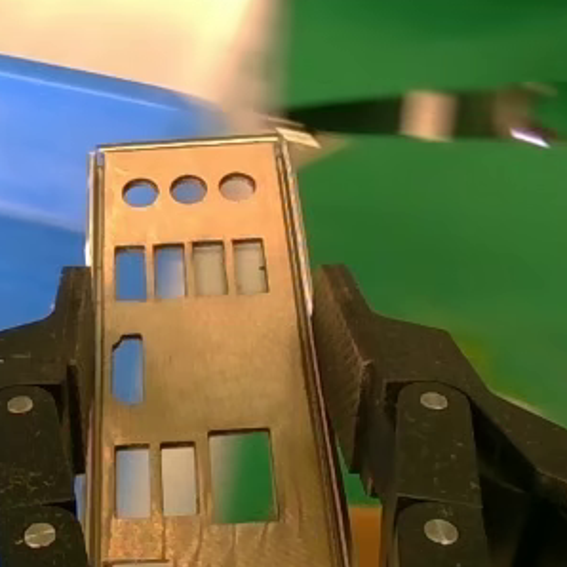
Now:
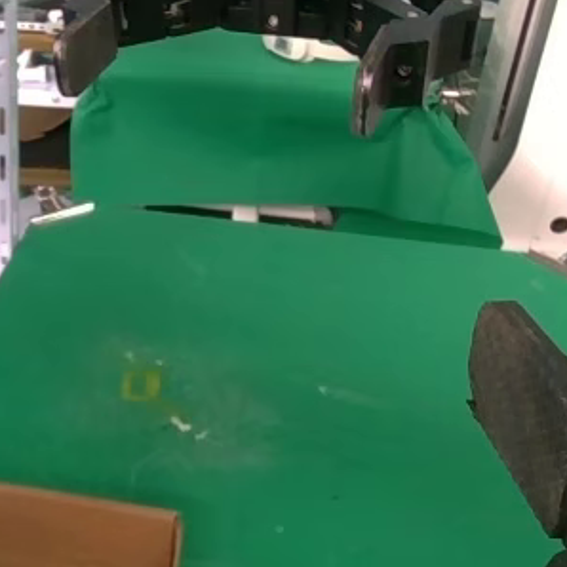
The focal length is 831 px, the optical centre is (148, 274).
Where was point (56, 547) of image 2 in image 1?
out of view
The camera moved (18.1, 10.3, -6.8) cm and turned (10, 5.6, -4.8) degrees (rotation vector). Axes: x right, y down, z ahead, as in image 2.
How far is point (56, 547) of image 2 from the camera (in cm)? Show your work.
In image 1: out of view, so can't triangulate
Depth by eye ≈ 53.7 cm
